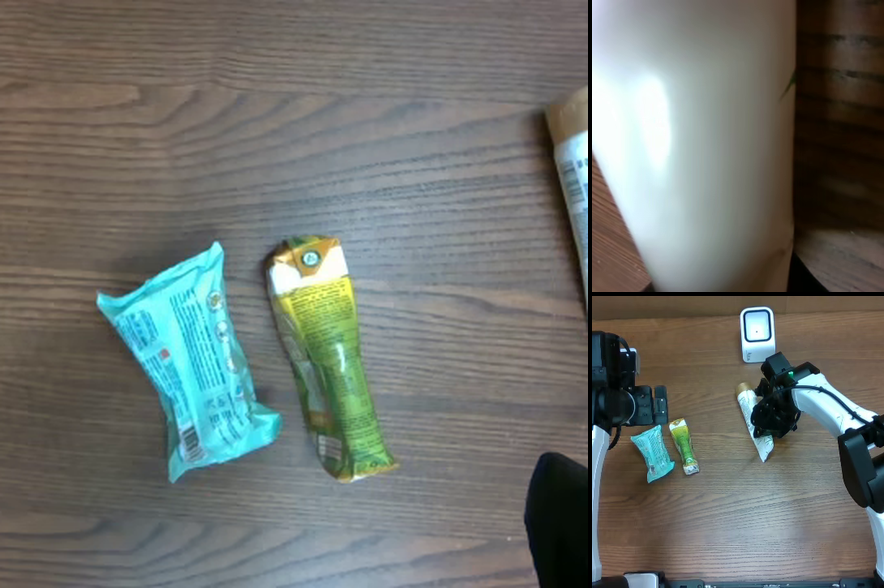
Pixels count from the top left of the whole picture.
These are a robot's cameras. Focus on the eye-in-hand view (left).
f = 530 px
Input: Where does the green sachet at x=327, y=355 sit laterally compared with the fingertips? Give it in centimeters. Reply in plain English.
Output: The left/right displacement of the green sachet at x=327, y=355 relative to the tool tip is 4.7 cm right.
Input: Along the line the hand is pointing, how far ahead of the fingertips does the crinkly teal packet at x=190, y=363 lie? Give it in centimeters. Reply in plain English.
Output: To be level with the crinkly teal packet at x=190, y=363, the gripper must still advance 19.4 cm.
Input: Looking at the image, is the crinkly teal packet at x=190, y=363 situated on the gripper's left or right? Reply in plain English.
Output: Horizontally, the crinkly teal packet at x=190, y=363 is offset from the gripper to the left.
